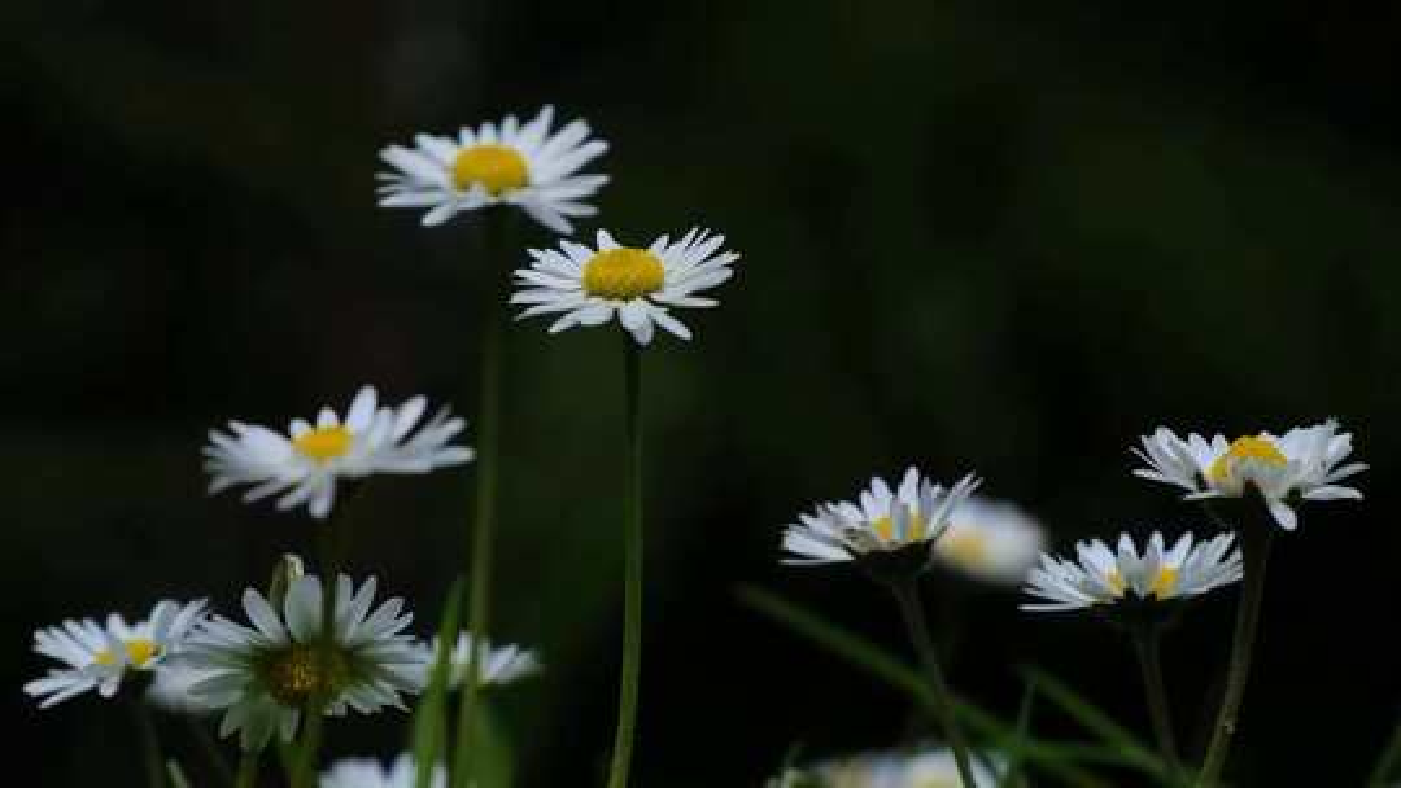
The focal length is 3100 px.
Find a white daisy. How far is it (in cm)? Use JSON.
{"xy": [333, 452], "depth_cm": 27.5}
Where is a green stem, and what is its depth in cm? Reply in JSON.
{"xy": [1155, 693], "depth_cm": 31.0}
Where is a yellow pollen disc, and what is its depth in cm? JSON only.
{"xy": [623, 273], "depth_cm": 32.3}
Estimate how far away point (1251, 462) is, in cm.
29.8
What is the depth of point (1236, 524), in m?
0.300
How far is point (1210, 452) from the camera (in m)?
0.309
